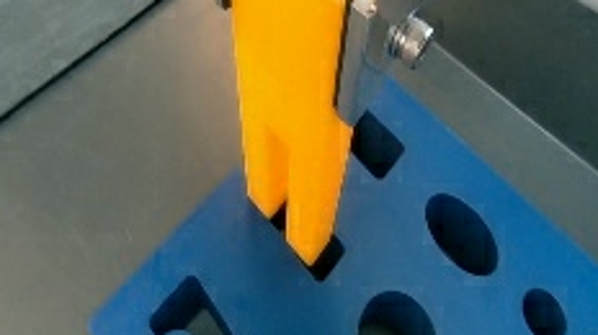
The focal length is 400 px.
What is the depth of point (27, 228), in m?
0.29
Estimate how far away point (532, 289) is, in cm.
22.0
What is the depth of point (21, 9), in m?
0.34
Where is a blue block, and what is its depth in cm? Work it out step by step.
Location: (501, 318)
Opposite edges: (143, 266), (596, 266)
Apparent size = 596 - 143 = 453 px
Actual size ≈ 25.6 cm
Distance from the camera = focal length · actual size / apparent size = 400 · 25.6 / 453 = 22.6 cm
